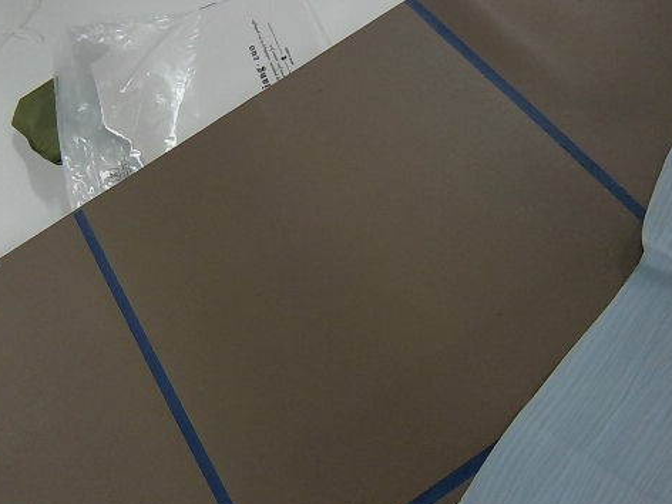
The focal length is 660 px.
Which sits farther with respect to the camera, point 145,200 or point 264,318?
point 145,200

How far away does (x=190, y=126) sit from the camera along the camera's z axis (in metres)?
0.78

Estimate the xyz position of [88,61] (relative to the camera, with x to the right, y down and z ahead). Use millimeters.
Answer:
(-311, -239, 815)

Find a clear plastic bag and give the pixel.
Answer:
[130, 84]

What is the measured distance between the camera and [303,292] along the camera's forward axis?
56.8 cm

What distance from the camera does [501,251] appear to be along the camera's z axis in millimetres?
556

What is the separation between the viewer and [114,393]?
0.56m

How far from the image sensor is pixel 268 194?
0.61 m

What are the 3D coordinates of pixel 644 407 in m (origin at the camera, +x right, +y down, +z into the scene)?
(0.220, 0.112, 0.488)

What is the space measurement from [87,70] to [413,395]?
0.58m

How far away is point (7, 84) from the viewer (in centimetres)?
87.2

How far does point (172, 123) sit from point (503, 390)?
496mm

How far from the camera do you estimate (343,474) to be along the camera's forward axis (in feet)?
1.65

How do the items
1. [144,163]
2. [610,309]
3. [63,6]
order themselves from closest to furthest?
[610,309] < [144,163] < [63,6]

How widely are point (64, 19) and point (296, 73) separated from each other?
442 millimetres

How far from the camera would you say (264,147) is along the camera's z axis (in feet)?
2.09

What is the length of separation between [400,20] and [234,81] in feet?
0.77

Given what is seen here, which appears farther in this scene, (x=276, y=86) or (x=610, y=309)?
(x=276, y=86)
